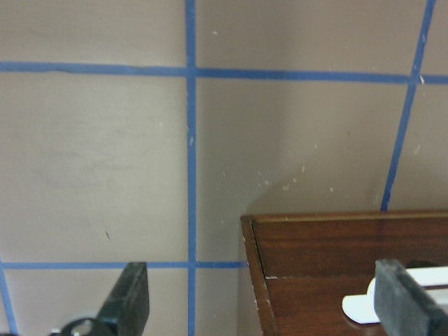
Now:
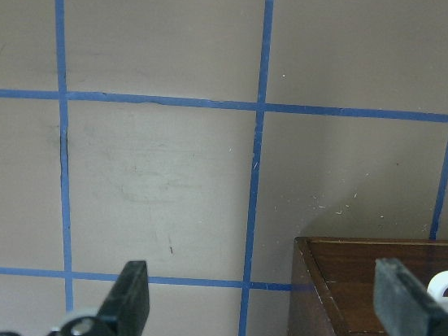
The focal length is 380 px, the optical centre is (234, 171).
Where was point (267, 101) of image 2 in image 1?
[197, 65]
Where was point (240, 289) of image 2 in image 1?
[186, 269]
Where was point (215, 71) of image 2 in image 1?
[133, 32]
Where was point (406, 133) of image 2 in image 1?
[359, 97]
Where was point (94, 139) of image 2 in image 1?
out of view
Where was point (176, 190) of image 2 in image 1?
[103, 172]
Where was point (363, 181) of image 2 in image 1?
[312, 153]
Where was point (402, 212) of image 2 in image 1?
[354, 183]
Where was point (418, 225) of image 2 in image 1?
[371, 195]
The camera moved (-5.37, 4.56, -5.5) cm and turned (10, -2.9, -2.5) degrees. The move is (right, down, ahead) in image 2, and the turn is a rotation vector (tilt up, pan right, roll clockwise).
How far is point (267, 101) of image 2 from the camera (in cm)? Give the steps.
Match in image 1: (197, 65)
Lens distortion: small
Without the rotation = (197, 65) rotated by (-10, 2.9, 2.5) degrees = (220, 133)
Shift in x = 220 − 267 = -47 px
Pixels from centre = 220 − 234 = -14 px
Depth = (focal length × move right − pixels from centre × move ahead) / shift = (380 × (-5.37) − (-14) × (-5.5)) / (-47) = (-2040.6 − 77) / (-47) = -2117.6 / (-47) = 45.1 cm
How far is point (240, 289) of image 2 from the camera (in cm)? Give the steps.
Match in image 1: (186, 269)
Lens distortion: small
Without the rotation = (186, 269) rotated by (-10, 2.9, 2.5) degrees = (197, 341)
Shift in y = 341 − 289 = 52 px
Pixels from centre = 341 − 171 = 170 px
Depth = (focal length × move down − pixels from centre × move ahead) / shift = (380 × 4.56 − 170 × (-5.5)) / 52 = (1732.8 − (-935)) / 52 = 2667.8 / 52 = 51.3 cm
